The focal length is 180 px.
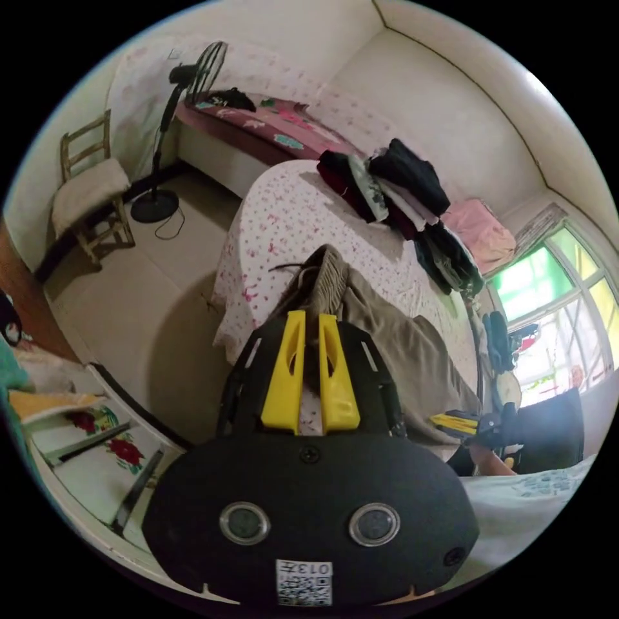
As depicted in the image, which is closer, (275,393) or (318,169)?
(275,393)

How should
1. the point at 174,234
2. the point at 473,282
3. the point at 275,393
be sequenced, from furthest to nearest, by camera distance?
the point at 174,234 → the point at 473,282 → the point at 275,393

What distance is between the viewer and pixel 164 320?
0.714 meters

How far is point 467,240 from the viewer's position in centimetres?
145.0

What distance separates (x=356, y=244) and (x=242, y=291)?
0.327 meters

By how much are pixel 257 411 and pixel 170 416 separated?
2.931ft

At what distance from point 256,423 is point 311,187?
0.581 m

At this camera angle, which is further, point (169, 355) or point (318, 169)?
point (169, 355)

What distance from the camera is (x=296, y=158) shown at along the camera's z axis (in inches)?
28.24

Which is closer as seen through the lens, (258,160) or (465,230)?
(258,160)

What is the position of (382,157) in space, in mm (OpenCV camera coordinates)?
(209, -464, 390)

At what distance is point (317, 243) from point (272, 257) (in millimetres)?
117

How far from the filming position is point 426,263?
73.1 cm

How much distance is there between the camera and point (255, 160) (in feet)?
2.513

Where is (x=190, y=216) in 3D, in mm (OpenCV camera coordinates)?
(-813, -656, 949)

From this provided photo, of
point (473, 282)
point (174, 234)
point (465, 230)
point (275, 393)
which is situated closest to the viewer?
point (275, 393)

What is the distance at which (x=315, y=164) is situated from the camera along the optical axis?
561mm

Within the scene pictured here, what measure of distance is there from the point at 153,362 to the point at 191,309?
330 mm

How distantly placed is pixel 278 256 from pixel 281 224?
0.280ft

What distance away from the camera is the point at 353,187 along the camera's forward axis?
0.487 m

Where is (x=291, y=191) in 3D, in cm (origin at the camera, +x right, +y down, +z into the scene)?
(-5.1, -31.4, 40.0)

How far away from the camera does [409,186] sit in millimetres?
413

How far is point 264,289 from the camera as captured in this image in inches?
10.38
